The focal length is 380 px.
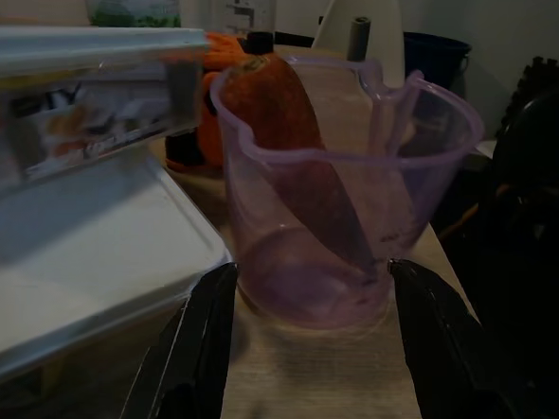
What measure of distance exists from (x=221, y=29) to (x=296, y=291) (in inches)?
15.92

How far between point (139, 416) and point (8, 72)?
148mm

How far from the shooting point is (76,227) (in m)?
0.17

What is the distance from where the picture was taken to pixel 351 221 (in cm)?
15.1

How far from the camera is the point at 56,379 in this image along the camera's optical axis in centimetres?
16.3

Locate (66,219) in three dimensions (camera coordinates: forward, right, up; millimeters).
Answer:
(173, -96, -5)

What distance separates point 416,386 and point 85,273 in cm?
12.6

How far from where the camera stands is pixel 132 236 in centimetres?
17.1

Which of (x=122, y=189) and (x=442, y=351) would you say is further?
(x=122, y=189)

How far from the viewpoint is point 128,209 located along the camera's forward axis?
0.18 m

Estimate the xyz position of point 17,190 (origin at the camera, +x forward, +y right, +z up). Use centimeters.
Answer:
(17.8, -12.2, 0.9)

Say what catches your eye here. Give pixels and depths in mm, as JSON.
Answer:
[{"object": "orange carrot", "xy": [280, 125], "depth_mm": 159}]

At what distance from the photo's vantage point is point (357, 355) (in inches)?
7.61

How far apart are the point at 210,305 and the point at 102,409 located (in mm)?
117

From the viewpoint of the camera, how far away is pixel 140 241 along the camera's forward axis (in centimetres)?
16.9

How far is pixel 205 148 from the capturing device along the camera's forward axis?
31.5 centimetres

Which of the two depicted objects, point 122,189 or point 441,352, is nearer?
point 441,352

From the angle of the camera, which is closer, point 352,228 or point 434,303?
point 434,303
